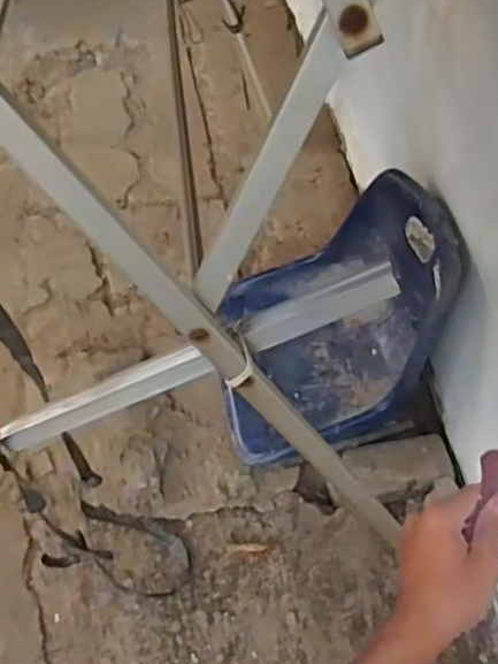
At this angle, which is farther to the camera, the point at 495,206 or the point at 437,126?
the point at 437,126

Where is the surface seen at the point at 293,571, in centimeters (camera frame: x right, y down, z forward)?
(9.2, 47.1, 137.1)

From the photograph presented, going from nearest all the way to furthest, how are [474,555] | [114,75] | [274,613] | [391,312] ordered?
[474,555], [274,613], [391,312], [114,75]

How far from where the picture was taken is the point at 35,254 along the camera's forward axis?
1.801 meters

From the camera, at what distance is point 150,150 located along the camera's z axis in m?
2.065

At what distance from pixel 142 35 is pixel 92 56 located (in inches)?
7.17

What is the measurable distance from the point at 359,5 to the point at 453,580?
0.430 meters

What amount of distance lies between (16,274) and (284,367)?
0.734 meters

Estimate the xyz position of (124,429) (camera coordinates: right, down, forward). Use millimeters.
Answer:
(-252, 204, 1489)

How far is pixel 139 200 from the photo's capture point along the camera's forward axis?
1908 millimetres

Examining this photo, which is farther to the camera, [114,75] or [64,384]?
[114,75]

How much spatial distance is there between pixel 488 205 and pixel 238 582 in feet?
2.812

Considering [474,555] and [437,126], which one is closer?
[474,555]

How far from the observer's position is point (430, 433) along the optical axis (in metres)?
1.462

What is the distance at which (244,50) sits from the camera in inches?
75.01

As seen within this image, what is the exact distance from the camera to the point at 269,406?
892 mm

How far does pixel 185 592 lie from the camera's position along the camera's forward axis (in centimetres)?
136.8

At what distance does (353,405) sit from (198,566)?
44.8 cm

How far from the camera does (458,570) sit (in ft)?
1.473

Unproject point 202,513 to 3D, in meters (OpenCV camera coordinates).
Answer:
(-0.088, 0.367, 1.425)

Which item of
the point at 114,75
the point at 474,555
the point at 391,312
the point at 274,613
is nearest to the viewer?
the point at 474,555

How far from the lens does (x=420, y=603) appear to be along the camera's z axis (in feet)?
1.446

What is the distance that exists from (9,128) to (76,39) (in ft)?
6.555
